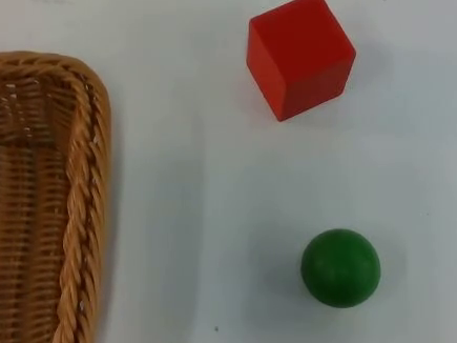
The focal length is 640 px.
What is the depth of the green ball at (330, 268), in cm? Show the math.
Physical size ≈ 4.3 cm
Opposite edges: (300, 268), (379, 268)
Apparent size = 379 − 300 = 79 px
Depth = focal length × physical size / apparent size = 640 × 4.3 / 79 = 34.8 cm
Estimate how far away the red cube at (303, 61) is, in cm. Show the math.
Physical size ≈ 6.6 cm
Opposite edges: (279, 7), (321, 102)
Apparent size = √((321 − 279)² + (102 − 7)²) = 104 px
Depth = focal length × physical size / apparent size = 640 × 6.6 / 104 = 40.6 cm
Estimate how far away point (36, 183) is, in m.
0.389
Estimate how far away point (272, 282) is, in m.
0.381
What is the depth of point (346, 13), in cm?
44.8
